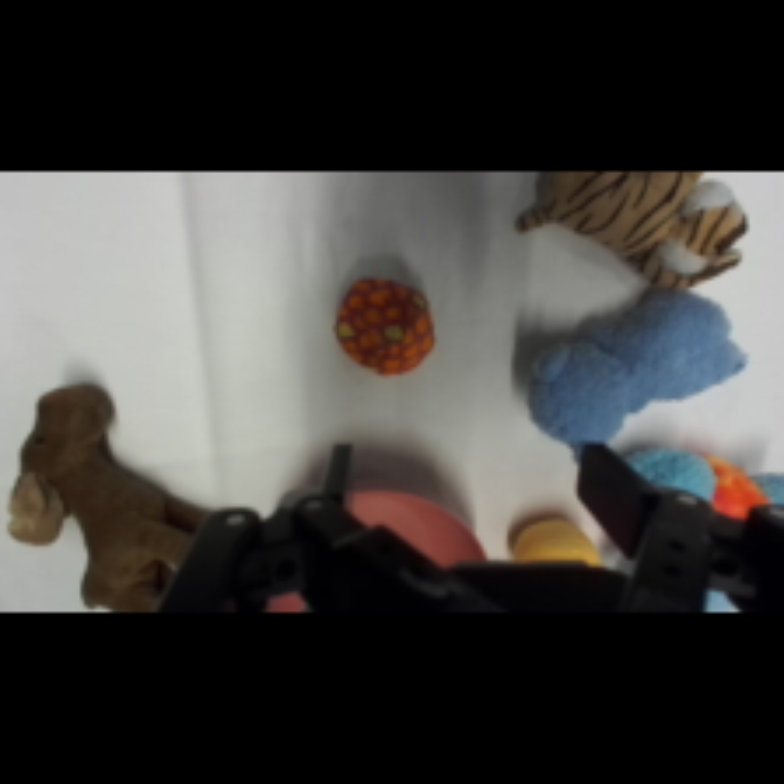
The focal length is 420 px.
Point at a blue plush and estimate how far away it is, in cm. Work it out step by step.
Position in the image: (673, 344)
Edge pixels: (532, 416), (725, 317)
Span in pixels = sqrt((725 - 532)^2 + (416 - 317)^2) = 217 px
Actual span ≈ 14.6 cm
Depth = focal length * actual span / span in pixels = 420 * 14.6 / 217 = 28.3 cm
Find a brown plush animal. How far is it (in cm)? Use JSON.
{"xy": [677, 229], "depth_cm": 26.7}
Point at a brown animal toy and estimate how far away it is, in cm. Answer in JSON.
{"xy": [138, 533], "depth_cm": 31.2}
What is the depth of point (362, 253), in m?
0.311
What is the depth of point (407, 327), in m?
0.275
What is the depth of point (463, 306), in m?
0.324
